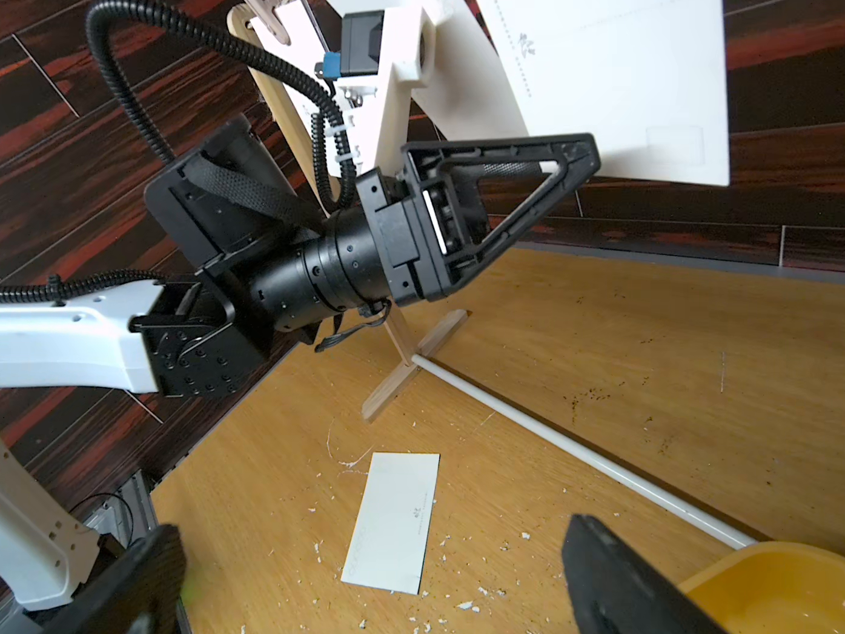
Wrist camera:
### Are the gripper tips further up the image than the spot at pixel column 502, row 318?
no

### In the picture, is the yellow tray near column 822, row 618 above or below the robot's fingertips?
below

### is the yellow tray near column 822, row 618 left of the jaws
no

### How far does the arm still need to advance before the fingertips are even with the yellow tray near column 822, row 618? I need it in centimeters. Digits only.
9.4

